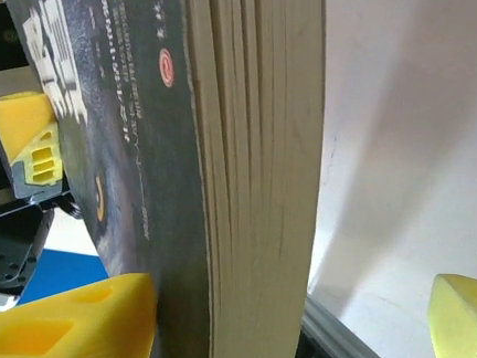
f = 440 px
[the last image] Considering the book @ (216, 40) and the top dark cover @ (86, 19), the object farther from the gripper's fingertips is the top dark cover.
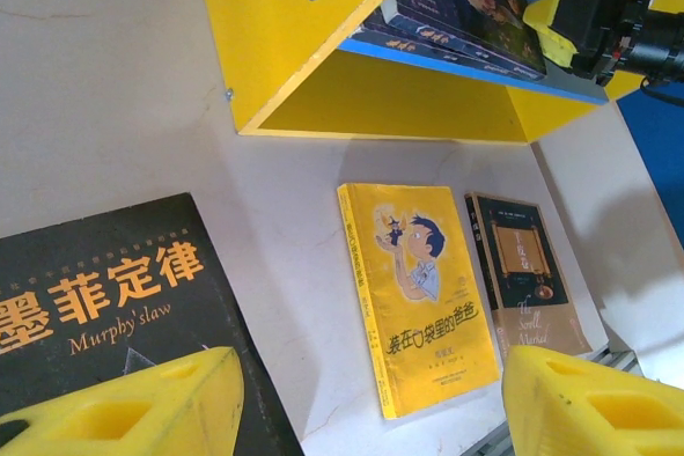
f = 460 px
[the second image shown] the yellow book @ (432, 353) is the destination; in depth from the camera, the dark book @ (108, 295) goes farther
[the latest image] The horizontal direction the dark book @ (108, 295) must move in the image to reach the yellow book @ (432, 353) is right.
